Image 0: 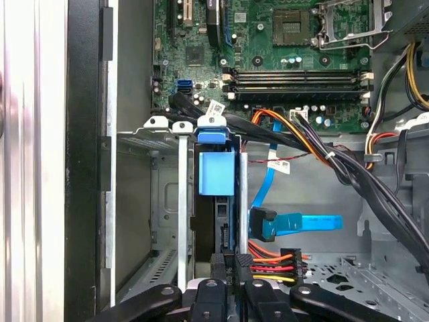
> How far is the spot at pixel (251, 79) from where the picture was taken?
0.292 m, roughly.
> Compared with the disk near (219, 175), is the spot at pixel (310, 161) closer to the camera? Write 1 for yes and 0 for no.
0
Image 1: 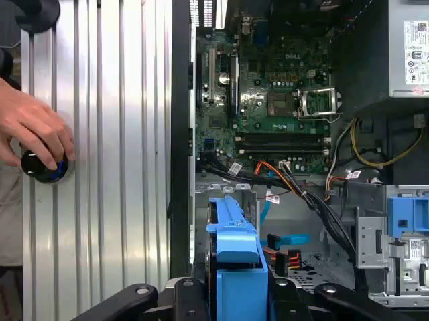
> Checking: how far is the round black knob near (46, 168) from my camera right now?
I'd estimate 0.414 m.
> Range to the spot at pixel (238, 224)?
The camera is 0.133 m from the spot at pixel (238, 224).
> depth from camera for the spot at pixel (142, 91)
Roughly 0.473 m from the viewpoint.
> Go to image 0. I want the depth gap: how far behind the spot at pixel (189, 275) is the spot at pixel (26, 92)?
Close to 0.168 m.
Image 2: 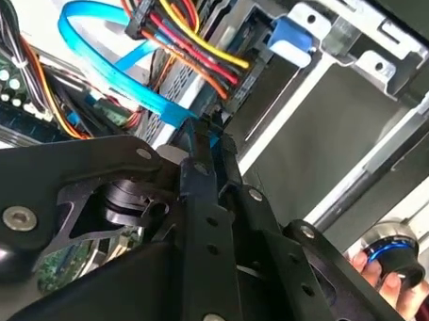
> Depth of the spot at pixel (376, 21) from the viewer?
Roughly 0.135 m from the viewpoint.
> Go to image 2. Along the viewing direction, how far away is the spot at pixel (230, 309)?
That's 0.068 m.
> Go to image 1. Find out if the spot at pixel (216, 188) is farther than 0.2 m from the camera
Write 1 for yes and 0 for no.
1
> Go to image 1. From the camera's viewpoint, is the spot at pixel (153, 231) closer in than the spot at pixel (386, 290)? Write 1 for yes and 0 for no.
0
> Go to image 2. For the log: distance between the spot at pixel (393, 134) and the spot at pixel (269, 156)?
They're about 0.130 m apart.
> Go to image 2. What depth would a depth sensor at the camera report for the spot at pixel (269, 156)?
Estimated at 0.290 m.
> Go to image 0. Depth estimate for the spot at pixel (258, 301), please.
The spot at pixel (258, 301) sits about 0.097 m away.
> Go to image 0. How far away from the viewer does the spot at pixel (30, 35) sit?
It's about 0.336 m away.
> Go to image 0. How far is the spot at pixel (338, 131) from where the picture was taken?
Depth: 0.298 m.
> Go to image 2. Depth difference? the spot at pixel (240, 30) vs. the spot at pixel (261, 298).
Roughly 0.069 m.
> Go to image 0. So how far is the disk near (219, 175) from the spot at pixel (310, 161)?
They're about 0.190 m apart.
